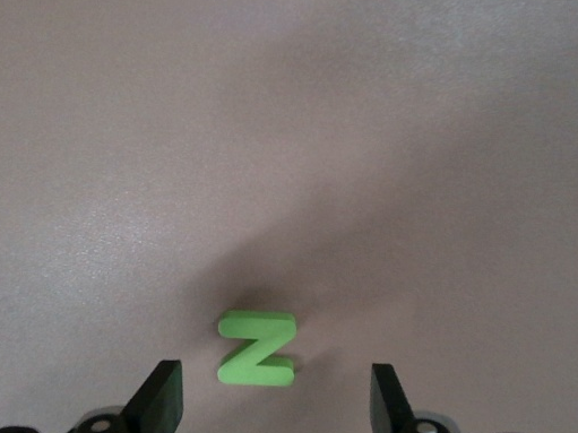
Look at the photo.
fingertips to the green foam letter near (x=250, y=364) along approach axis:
0.8 in
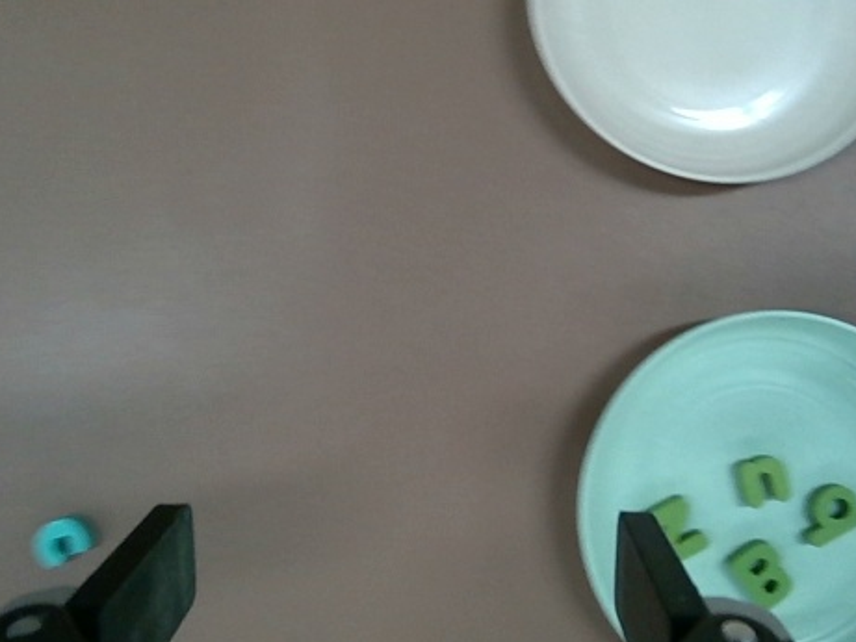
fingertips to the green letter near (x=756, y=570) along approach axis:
7.8 in
